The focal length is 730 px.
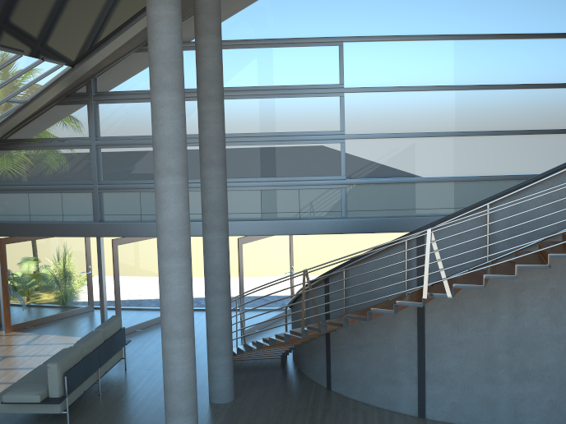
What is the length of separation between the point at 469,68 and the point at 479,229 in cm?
584

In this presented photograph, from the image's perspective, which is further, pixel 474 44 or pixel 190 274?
pixel 474 44

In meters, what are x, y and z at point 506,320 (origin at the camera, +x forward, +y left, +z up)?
(9.25, -2.85, -1.39)

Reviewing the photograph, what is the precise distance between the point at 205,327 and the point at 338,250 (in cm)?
1063

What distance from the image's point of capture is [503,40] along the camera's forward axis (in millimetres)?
14128

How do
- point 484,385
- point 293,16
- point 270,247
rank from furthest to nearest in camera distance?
point 270,247 > point 293,16 > point 484,385

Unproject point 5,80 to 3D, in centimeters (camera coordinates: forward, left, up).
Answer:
(1199, 451, 213)

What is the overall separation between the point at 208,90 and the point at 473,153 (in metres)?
6.30

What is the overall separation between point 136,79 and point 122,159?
1.60 metres

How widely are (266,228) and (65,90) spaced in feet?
15.9

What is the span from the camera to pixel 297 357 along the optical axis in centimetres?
1236

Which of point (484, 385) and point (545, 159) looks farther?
point (545, 159)

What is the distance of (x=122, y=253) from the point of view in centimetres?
1458

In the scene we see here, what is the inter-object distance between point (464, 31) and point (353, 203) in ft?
13.0

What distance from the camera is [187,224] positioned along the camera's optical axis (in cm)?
823

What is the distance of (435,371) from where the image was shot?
972 centimetres

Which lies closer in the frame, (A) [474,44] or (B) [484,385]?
(B) [484,385]

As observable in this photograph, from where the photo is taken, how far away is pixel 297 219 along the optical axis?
556 inches

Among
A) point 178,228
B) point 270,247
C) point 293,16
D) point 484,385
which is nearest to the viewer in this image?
point 178,228

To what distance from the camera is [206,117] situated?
33.8ft

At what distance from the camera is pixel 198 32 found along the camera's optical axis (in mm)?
10226

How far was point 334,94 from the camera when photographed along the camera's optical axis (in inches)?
555

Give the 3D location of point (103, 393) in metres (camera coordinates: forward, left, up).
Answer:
(11.32, 2.78, -2.80)
